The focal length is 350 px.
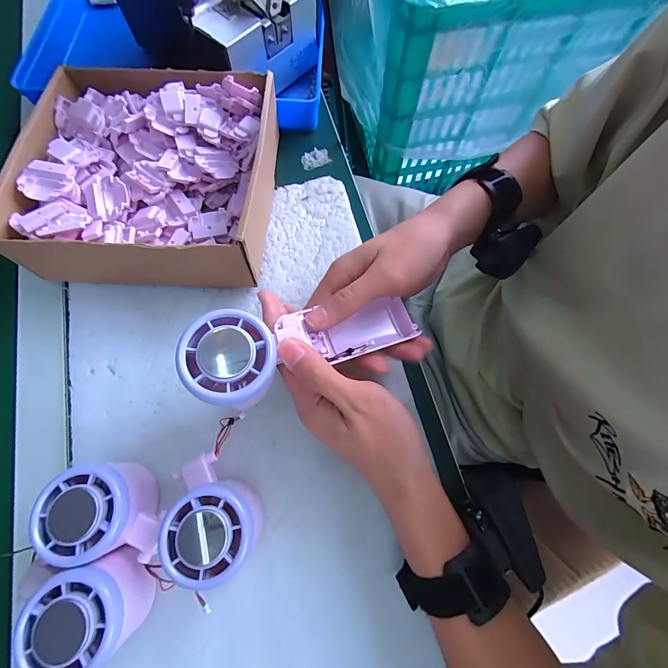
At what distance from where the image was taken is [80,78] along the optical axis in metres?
0.329

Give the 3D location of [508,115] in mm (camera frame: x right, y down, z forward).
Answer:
(270, -340, 533)

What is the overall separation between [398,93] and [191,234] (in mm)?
366

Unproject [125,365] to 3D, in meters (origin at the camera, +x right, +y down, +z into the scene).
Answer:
(-0.178, 0.025, 0.304)

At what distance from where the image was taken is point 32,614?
0.682 ft

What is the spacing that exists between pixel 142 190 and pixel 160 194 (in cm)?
1.4

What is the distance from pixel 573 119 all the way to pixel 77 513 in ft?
1.504

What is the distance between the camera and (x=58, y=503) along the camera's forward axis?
22.2 cm

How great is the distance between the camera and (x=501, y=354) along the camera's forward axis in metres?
0.394

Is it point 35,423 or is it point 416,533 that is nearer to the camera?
point 416,533

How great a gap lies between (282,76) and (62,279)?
309 millimetres

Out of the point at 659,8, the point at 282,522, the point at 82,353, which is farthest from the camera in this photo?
the point at 659,8

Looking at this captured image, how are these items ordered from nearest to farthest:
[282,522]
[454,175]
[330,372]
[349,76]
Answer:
1. [330,372]
2. [282,522]
3. [349,76]
4. [454,175]

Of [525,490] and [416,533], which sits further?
[525,490]

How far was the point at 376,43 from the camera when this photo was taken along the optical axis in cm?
47.1

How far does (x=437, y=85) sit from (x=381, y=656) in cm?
60.5

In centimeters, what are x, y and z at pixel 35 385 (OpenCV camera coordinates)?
(-26.7, 4.5, 32.0)

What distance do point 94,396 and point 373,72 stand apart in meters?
0.572

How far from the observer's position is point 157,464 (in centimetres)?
27.6

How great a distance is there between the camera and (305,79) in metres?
0.400

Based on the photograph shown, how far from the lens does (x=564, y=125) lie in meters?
0.294

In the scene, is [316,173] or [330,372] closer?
[330,372]

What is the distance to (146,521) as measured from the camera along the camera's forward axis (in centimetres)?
24.0
